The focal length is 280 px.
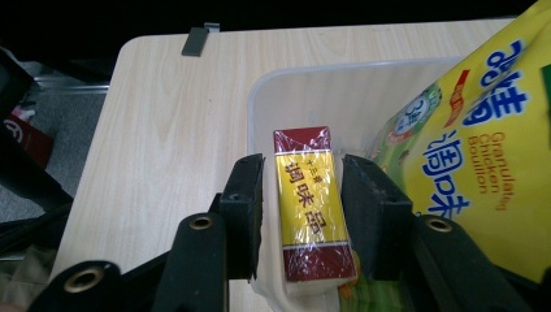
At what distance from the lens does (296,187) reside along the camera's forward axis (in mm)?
93

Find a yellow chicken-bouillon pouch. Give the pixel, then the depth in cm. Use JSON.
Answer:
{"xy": [468, 161], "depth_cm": 10.7}

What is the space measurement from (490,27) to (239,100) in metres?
0.302

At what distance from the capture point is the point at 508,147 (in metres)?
0.095

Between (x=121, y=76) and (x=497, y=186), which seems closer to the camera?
(x=497, y=186)

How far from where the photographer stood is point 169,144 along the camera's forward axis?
0.260 metres

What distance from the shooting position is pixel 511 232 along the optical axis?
0.290ft

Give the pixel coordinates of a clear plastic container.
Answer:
(293, 74)

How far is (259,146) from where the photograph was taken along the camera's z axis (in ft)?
0.575

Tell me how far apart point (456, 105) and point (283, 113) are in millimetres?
108

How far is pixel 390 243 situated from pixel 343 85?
0.137m

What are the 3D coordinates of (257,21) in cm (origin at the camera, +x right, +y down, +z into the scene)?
(-4.6, -37.5, 77.7)

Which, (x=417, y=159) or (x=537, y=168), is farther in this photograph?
(x=417, y=159)

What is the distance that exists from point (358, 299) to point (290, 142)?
0.320 feet

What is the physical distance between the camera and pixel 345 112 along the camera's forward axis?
8.41 inches

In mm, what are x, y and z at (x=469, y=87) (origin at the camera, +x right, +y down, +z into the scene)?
(89, -32, 128)

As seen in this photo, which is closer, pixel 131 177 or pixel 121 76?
pixel 131 177

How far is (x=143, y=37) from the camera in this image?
32.4 centimetres

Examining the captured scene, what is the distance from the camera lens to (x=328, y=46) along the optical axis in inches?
12.42
